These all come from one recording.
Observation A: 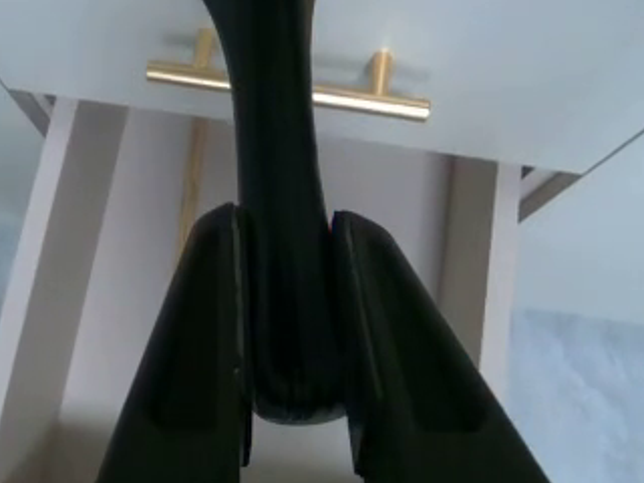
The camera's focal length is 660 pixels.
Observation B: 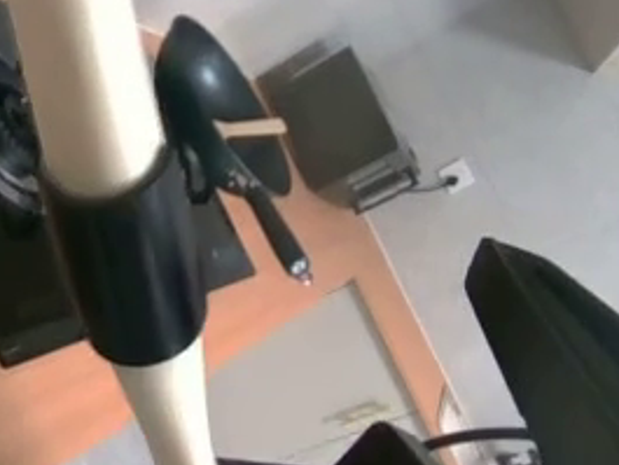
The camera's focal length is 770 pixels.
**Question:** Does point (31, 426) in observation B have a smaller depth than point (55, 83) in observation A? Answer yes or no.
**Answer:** no

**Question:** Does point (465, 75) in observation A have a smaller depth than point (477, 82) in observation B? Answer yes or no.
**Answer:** yes

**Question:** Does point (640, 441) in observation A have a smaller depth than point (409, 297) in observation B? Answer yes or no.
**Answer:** yes

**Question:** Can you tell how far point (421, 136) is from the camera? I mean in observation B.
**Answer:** 2041mm

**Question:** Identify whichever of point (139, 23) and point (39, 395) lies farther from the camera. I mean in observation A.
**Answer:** point (39, 395)

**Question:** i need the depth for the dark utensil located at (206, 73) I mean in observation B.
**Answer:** 961mm

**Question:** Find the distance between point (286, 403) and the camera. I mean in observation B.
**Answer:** 1885mm

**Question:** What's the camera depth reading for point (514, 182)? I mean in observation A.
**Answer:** 549mm

